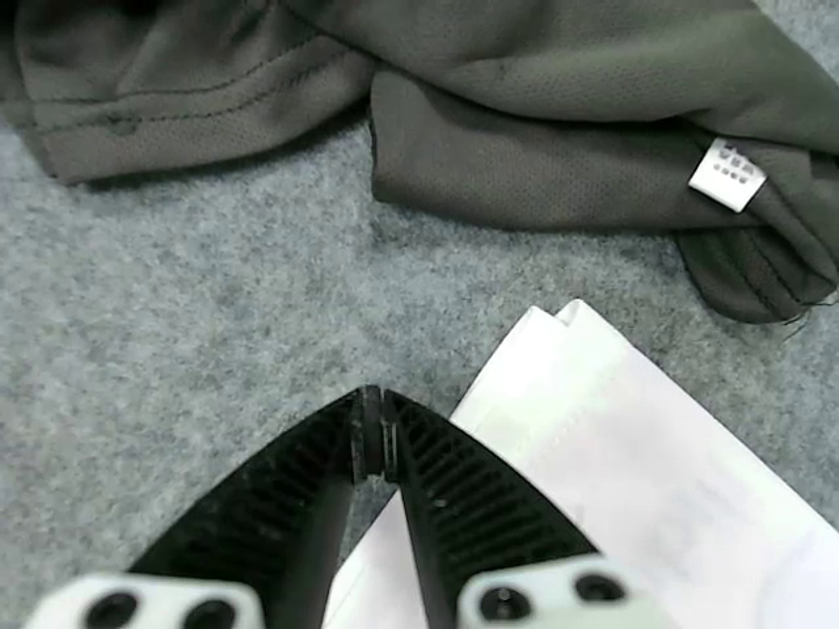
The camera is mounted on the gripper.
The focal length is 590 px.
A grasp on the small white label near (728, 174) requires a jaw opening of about 14 mm.
